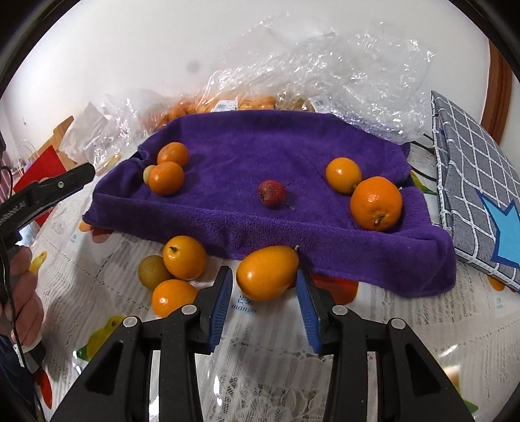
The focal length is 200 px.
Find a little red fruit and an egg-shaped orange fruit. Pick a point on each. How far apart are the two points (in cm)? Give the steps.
Little red fruit: at (272, 193), depth ≈ 16.1 cm
Egg-shaped orange fruit: at (266, 273), depth ≈ 10.9 cm
Difference across the image ≈ 5.2 cm
Depth difference = 16.1 - 10.9 = 5.2 cm
Total distance = sqrt(difference across the image^2 + depth difference^2) = sqrt(5.2^2 + 5.2^2) = 7.4 cm
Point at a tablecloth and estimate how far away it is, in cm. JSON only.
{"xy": [270, 357], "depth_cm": 10.0}
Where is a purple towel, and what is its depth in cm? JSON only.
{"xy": [260, 143], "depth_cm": 25.5}
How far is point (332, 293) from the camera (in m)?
0.12
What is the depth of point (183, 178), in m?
0.20
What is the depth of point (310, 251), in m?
0.12
